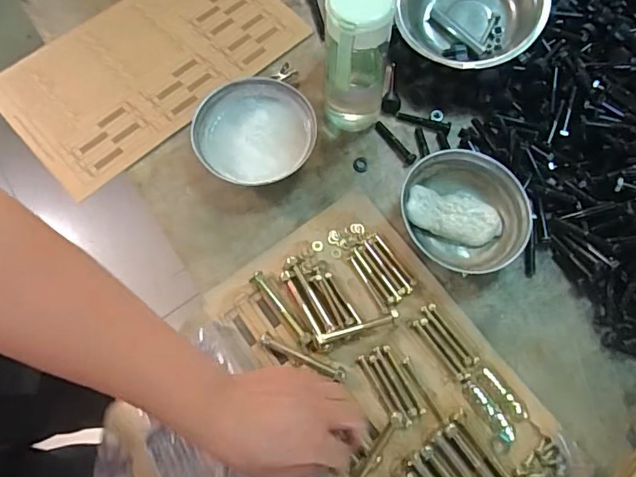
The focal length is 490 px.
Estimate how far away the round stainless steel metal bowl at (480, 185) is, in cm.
58.8
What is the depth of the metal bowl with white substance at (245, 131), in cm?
61.8
